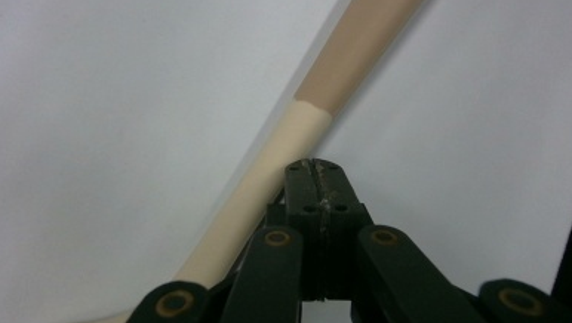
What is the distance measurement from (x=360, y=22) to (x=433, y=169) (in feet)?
0.189

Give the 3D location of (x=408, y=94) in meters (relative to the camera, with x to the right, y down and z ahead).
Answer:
(0.046, -0.025, 0.121)

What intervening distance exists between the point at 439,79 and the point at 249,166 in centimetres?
8.1

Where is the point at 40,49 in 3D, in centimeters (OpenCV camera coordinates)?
(-8.6, -3.9, 11.2)

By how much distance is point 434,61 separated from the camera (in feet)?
0.406

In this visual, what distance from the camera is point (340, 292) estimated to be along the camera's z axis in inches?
3.12

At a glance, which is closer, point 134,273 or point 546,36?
point 134,273

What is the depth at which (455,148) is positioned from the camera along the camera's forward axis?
0.386 feet

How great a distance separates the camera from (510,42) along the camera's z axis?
12.5cm

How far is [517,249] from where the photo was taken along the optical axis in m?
0.115

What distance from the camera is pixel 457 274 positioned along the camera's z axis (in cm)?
11.2

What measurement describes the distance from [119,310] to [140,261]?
1.7 cm

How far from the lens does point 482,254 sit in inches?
4.48

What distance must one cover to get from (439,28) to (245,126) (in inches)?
3.35

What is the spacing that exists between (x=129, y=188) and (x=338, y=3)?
0.100m

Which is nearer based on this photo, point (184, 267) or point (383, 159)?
point (184, 267)

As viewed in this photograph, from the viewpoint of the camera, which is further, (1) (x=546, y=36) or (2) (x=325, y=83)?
(1) (x=546, y=36)

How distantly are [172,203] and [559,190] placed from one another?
141mm

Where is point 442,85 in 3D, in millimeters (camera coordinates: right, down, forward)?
(59, -29, 122)

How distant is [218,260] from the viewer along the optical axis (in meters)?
0.093

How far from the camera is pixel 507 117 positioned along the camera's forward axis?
0.396ft
